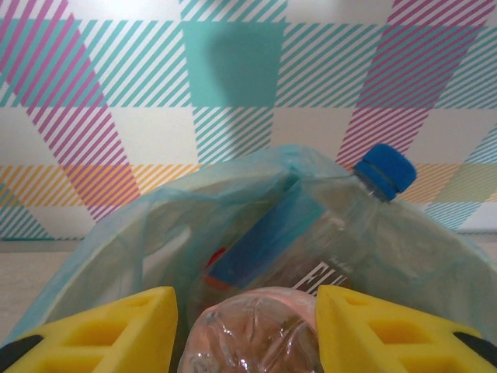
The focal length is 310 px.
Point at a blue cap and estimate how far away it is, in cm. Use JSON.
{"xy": [384, 166], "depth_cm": 17.0}
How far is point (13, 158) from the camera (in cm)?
37.0
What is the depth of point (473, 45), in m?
0.28
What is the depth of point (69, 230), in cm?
49.8
